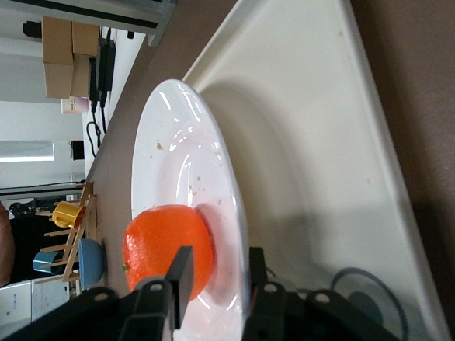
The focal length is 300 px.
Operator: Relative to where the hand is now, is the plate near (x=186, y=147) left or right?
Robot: Left, I think.
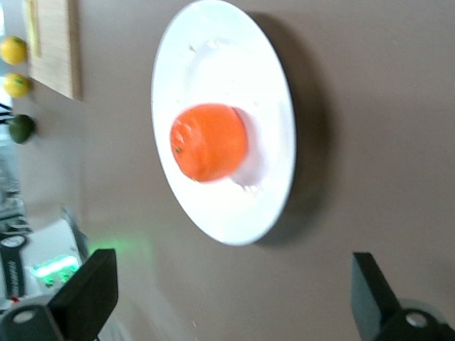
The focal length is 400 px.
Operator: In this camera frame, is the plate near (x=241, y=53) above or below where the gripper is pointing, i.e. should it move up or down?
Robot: The gripper should go up.
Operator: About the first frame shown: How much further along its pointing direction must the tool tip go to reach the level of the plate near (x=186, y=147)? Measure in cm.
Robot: About 10.2 centimeters along the axis.
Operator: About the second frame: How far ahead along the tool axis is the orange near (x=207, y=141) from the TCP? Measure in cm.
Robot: 18.8 centimeters forward.
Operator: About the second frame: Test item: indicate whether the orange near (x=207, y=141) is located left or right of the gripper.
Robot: Left, no doubt.
